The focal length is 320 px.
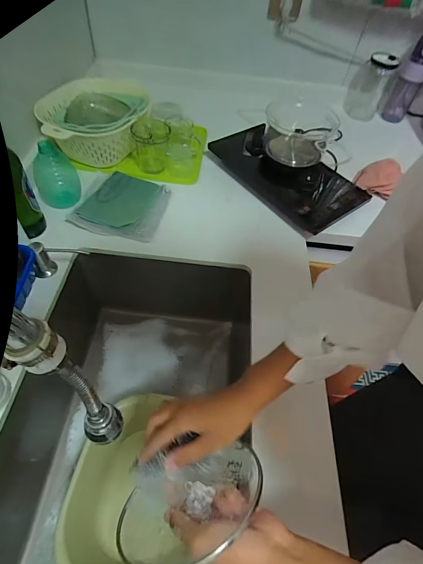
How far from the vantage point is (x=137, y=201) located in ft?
2.387

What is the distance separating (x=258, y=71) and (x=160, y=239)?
765 millimetres

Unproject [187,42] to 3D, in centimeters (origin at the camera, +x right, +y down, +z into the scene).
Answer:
(-7.5, -75.5, 101.5)

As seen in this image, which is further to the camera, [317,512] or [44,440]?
[44,440]

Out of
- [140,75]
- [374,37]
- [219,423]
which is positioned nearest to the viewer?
[219,423]

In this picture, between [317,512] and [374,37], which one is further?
[374,37]

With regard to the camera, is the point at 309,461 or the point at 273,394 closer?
the point at 273,394

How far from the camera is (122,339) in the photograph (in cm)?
74.9

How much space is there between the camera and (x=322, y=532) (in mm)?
406

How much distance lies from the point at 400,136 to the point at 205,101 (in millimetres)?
685

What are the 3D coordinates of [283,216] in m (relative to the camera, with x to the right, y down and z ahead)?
(0.160, -0.147, 0.721)

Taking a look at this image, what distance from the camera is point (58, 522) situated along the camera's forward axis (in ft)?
1.748

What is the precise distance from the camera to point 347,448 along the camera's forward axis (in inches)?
23.15

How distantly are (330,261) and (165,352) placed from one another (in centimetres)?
47.0

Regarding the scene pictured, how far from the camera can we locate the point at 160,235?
67.9 centimetres

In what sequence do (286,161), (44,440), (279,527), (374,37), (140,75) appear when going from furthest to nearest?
1. (140,75)
2. (374,37)
3. (286,161)
4. (44,440)
5. (279,527)

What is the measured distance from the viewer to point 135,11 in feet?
2.814

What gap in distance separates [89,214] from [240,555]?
61.6 cm

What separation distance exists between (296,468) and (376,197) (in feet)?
2.033

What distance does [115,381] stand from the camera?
2.265ft

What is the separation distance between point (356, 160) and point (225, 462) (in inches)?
44.72

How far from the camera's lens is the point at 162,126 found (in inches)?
29.91

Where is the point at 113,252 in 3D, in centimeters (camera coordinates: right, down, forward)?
(-19.3, -5.8, 63.7)
